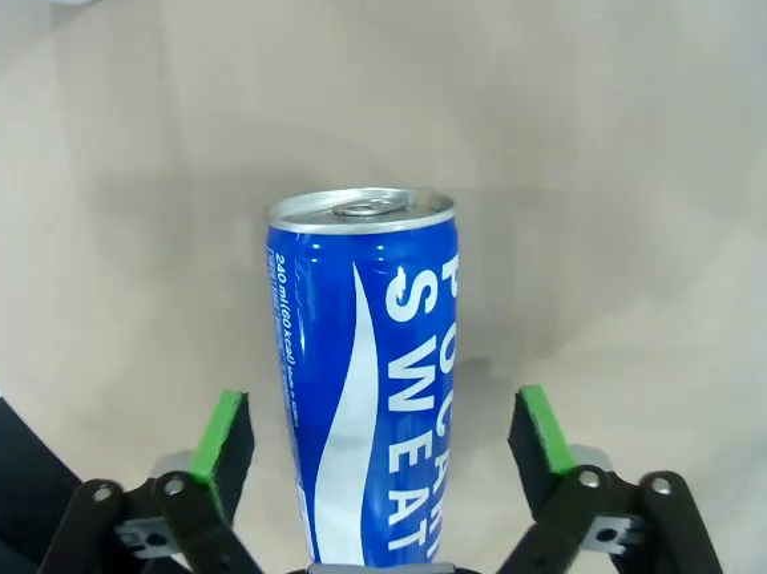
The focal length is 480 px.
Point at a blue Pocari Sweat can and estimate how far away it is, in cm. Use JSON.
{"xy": [368, 375], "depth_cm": 11.5}
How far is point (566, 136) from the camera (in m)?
0.132
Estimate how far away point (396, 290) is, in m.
0.110
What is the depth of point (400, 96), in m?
0.137
